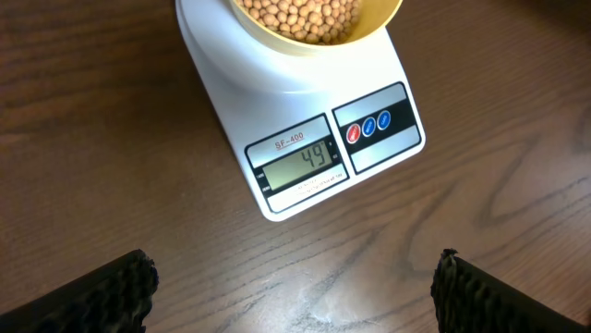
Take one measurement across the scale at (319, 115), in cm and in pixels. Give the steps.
Physical span: about 15.0 cm
Edges: (218, 115), (389, 39)
Span in the image = sqrt((389 - 218)^2 + (115 - 39)^2) = 187 px
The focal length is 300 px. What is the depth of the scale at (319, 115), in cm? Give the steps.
Depth = focal length * physical span / span in the image = 300 * 15.0 / 187 = 24.1 cm
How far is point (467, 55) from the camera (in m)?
0.287
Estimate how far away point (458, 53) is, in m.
0.284
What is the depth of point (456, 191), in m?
0.276
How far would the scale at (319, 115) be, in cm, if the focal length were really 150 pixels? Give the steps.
Depth = focal length * physical span / span in the image = 150 * 15.0 / 187 = 12.0 cm
